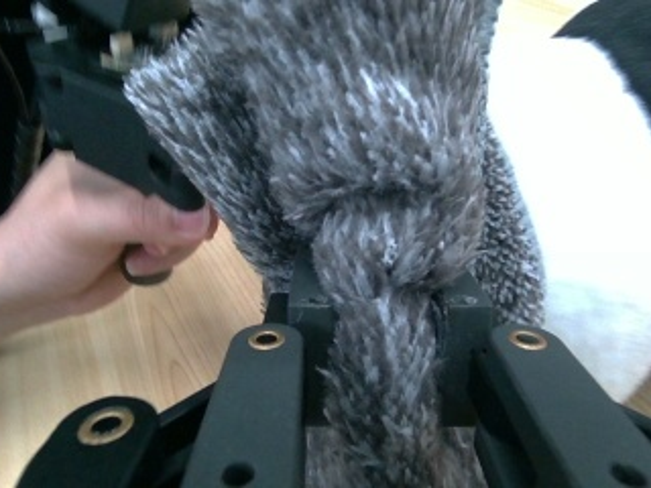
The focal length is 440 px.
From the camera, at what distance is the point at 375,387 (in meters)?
0.073

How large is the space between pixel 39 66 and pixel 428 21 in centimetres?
12.5

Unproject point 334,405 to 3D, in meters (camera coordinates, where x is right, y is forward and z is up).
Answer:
(0.002, 0.077, -0.028)

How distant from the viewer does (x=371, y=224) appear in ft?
0.244

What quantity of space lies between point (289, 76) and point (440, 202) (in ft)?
0.106

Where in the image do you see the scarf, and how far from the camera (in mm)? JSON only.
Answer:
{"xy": [373, 153], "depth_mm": 71}

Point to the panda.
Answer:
(599, 204)

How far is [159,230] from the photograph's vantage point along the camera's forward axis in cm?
15.4

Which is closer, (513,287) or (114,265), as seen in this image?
(513,287)

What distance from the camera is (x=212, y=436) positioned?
0.052 metres

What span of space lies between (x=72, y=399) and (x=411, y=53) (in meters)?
0.301

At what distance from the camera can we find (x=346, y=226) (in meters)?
0.076

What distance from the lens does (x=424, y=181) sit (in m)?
0.072

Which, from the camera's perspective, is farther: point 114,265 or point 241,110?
point 114,265

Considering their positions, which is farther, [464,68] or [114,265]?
[114,265]

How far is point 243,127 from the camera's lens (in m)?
0.082

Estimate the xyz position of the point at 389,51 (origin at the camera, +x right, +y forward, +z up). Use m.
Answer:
(0.010, 0.067, 0.030)

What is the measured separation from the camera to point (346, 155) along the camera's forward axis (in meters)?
0.072

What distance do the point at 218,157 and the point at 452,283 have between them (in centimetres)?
4.9
